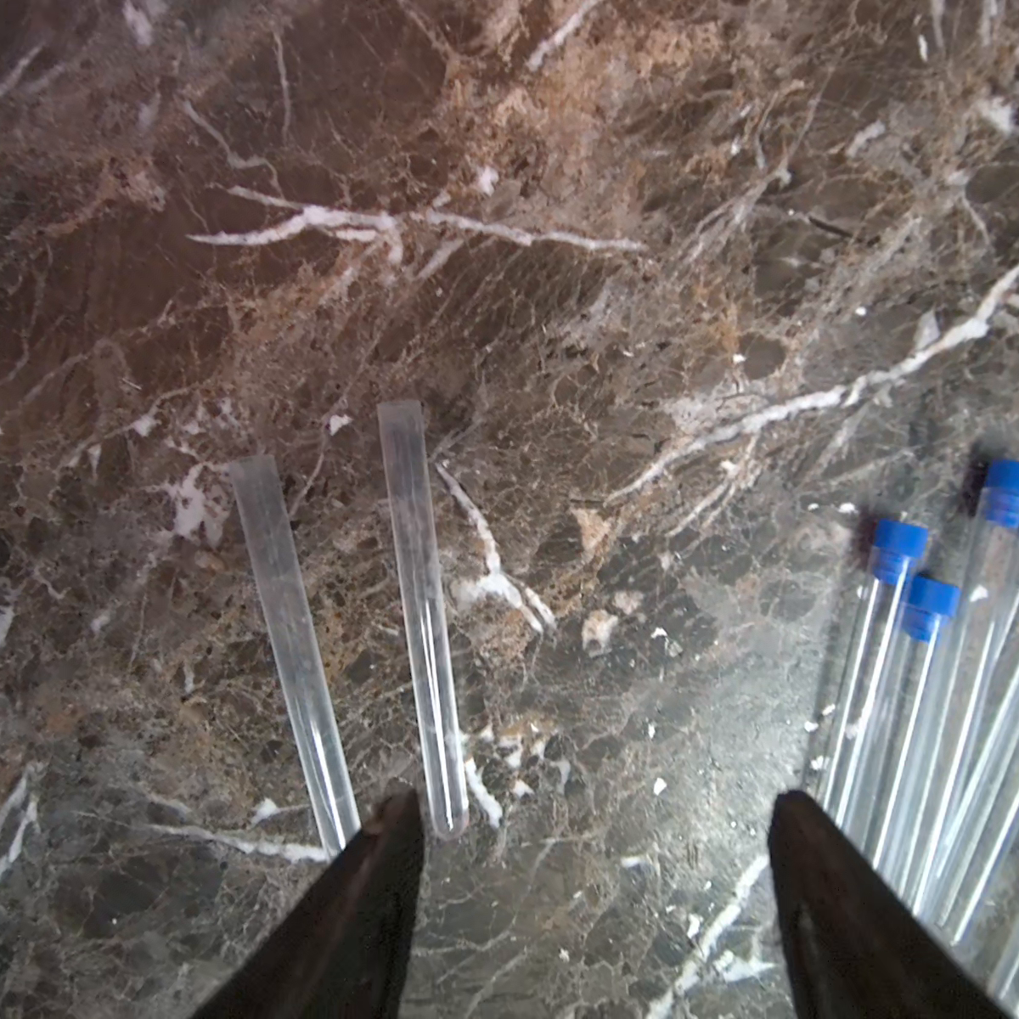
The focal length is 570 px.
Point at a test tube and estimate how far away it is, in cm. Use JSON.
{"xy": [401, 419], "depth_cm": 21.5}
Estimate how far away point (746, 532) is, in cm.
21.1
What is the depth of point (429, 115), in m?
0.213
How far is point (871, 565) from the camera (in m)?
0.203
